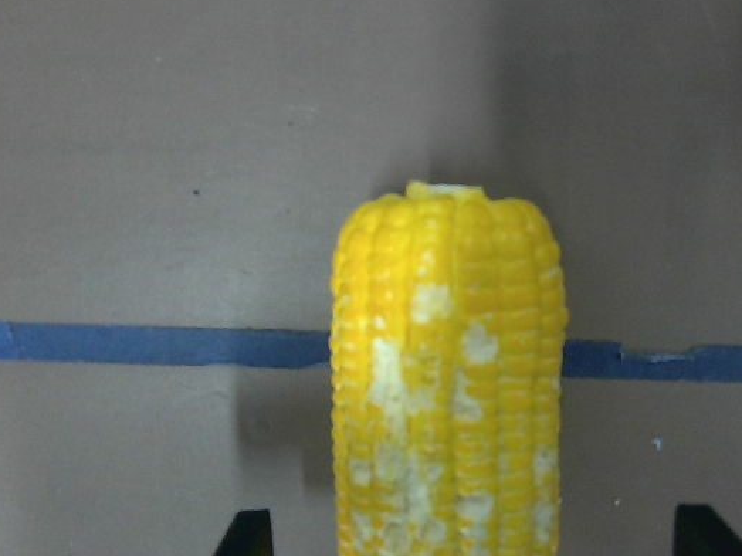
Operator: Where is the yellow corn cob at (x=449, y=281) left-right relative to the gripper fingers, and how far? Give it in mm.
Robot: Left 6mm
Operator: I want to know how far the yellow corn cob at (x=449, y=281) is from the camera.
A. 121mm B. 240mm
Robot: A.
